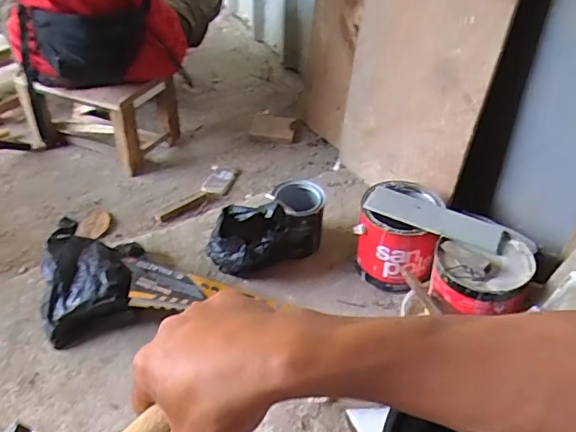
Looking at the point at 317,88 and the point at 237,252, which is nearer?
the point at 237,252

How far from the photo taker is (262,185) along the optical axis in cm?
133.5

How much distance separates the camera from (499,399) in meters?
0.267

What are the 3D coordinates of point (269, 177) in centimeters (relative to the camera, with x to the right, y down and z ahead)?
(-4.8, -9.7, 134.2)

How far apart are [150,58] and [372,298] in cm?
70.5

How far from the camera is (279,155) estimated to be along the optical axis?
1.399 metres

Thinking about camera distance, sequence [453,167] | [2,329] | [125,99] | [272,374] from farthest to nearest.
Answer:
[125,99]
[453,167]
[2,329]
[272,374]

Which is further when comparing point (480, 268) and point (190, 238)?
point (190, 238)

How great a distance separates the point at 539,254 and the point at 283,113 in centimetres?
81.2

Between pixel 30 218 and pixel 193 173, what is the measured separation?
39.2 cm

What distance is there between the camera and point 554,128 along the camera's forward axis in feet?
3.601

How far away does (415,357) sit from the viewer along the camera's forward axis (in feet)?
0.878

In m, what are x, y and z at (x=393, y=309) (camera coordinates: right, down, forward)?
(0.199, 0.177, 1.008)

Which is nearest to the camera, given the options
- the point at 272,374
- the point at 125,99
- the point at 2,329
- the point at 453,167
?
the point at 272,374

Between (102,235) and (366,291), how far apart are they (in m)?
0.593

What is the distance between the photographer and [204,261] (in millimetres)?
1068

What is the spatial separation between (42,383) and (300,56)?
1.151m

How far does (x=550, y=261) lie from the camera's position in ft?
3.195

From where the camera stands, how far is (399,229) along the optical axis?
0.934 m

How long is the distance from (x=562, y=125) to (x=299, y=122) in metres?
0.639

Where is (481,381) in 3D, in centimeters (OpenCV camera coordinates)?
(9.6, 8.2, 26.7)

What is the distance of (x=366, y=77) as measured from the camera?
1186mm

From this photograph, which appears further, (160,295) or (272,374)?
(160,295)
